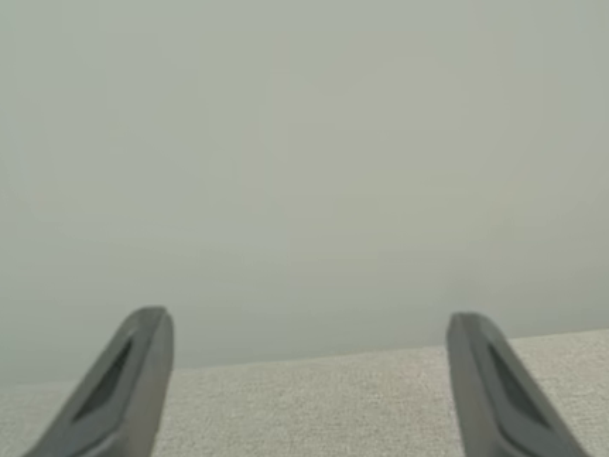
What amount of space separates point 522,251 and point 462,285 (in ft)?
0.21

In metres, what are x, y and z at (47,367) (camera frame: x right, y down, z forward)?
(-0.306, 0.165, 0.806)

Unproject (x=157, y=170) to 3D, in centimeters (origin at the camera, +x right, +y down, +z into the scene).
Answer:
(-14.9, -5.8, 70.0)

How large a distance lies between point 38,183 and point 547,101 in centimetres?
50.8

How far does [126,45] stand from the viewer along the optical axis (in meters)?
0.66

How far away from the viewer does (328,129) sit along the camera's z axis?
66.0cm

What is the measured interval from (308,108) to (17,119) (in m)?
0.30

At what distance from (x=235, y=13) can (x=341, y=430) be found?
39.8 centimetres

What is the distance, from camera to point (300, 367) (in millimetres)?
514

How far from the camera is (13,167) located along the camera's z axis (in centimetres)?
72.1

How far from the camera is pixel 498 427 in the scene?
0.08 meters

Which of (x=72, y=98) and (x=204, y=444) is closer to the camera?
(x=204, y=444)

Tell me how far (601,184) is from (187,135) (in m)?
0.39

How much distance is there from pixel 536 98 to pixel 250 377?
0.35m

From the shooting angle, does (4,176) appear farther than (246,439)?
Yes

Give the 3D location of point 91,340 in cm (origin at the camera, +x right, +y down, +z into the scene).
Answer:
(-24.5, 12.8, 78.1)

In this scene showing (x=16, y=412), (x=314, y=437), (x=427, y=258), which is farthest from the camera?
(x=427, y=258)

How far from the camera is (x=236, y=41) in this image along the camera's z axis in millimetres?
643

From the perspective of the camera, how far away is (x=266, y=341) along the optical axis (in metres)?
0.75

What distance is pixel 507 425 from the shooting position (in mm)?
84

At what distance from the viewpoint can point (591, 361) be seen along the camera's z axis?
452 mm

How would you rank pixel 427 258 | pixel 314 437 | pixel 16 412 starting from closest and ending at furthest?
pixel 314 437, pixel 16 412, pixel 427 258

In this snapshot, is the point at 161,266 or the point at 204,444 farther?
the point at 161,266
